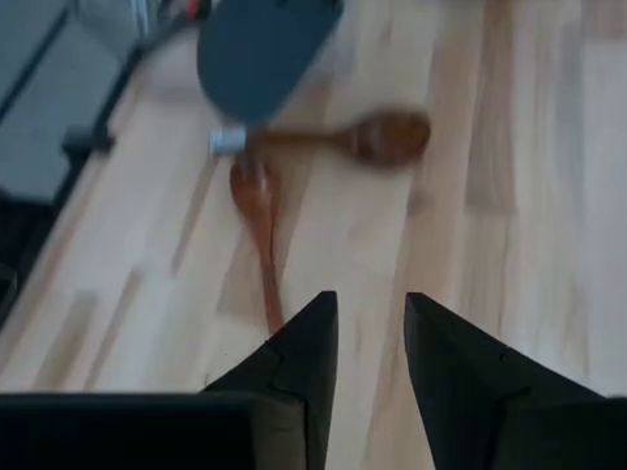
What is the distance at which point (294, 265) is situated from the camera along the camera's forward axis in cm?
33.8

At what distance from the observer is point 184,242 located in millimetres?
370

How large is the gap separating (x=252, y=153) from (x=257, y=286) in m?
0.12

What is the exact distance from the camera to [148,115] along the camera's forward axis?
17.64 inches

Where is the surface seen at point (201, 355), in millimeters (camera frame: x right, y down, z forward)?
(-84, 91, 322)

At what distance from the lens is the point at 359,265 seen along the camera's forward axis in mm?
327

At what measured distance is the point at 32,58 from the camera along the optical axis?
2042 mm

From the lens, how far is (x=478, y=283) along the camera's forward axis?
30.1cm

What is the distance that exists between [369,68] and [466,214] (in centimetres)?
18.3

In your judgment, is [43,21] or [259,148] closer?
[259,148]

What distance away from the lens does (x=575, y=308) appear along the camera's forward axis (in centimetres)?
27.9

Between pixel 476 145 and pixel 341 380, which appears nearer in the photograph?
pixel 341 380

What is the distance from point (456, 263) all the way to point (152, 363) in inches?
9.54

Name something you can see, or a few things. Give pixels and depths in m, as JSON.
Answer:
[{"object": "grey spatula blade", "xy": [264, 46], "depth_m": 0.322}]

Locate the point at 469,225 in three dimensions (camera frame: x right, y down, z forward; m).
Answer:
(0.120, -0.008, 0.322)

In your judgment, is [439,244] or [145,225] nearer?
[439,244]

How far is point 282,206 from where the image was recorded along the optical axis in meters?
0.36

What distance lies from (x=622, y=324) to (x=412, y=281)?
0.458 ft
